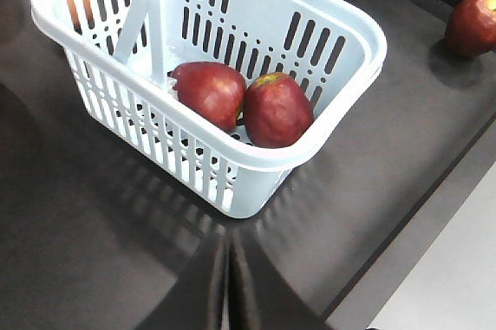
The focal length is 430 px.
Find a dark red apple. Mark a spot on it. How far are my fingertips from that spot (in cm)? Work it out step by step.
Where the fingertips would meet: at (230, 262), depth ~ 12.0 cm
Dark red apple: at (210, 88), depth ~ 43.0 cm
Forward = object depth - fingertip depth = 43.0 - 12.0 = 31.0 cm
Right of the fingertips ~ -1.9 cm
Down from the fingertips ~ -9.7 cm
Total distance = sqrt(forward**2 + right**2 + down**2) = sqrt(31.0**2 + (-1.9)**2 + (-9.7)**2) = 32.5 cm
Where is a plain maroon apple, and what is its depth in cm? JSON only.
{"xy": [479, 23], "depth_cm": 54.4}
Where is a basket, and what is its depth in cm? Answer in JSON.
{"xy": [127, 22], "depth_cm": 29.6}
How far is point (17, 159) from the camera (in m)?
0.436
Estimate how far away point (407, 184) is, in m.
0.472
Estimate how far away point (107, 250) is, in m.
0.395
